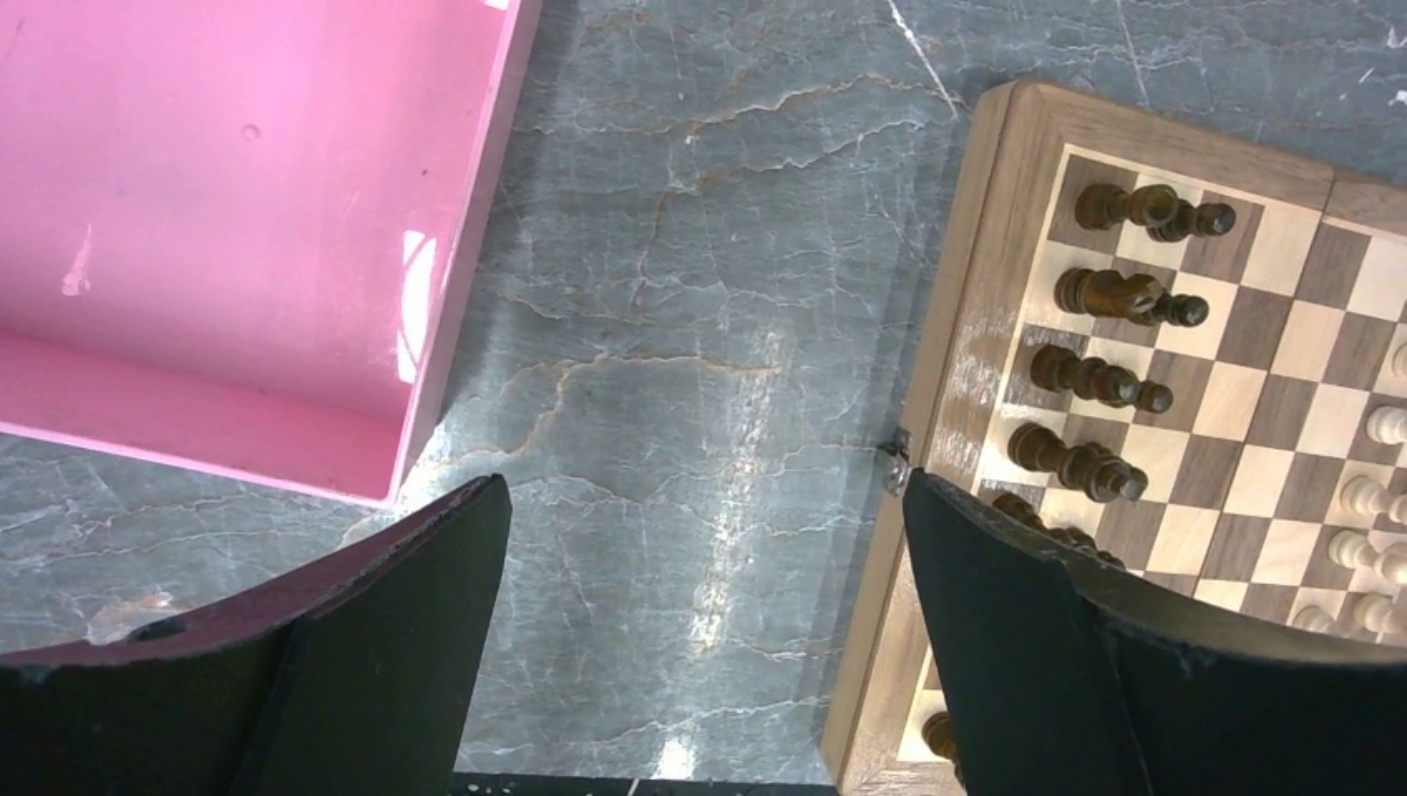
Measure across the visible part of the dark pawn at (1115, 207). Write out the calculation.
True span ≈ 3.3 cm
Endpoints: (1075, 207), (1177, 207)
Apparent span = 1177 - 1075 = 102 px
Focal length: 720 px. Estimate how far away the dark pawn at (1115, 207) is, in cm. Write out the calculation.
Depth = focal length * true span / apparent span = 720 * 3.3 / 102 = 23.3 cm
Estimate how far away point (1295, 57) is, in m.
0.291
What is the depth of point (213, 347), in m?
0.229
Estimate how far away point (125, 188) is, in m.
0.214
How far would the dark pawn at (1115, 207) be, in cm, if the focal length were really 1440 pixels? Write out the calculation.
Depth = focal length * true span / apparent span = 1440 * 3.3 / 102 = 46.6 cm
